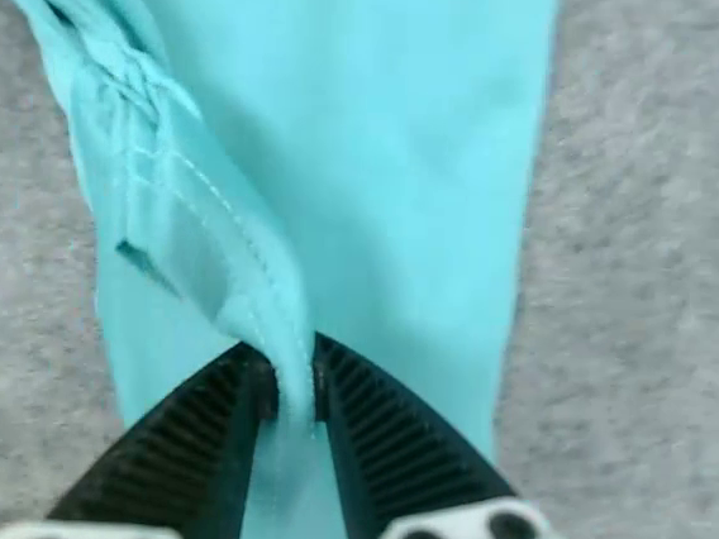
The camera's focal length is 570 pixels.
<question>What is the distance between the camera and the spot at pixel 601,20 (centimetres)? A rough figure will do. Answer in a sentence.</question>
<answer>The spot at pixel 601,20 has a depth from the camera of 14 centimetres.</answer>
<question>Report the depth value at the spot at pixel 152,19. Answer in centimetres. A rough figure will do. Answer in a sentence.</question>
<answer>In this image, the depth of the spot at pixel 152,19 is roughly 13 centimetres.</answer>
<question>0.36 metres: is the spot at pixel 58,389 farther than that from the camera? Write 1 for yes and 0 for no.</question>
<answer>0</answer>
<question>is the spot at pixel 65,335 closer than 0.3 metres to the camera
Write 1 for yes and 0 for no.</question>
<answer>1</answer>
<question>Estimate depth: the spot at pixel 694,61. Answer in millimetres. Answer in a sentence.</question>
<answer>The range from the camera to the spot at pixel 694,61 is 142 millimetres.</answer>
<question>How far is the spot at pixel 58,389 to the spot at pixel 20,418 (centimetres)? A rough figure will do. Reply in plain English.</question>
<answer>Straight-line distance, the spot at pixel 58,389 to the spot at pixel 20,418: 2 centimetres.</answer>
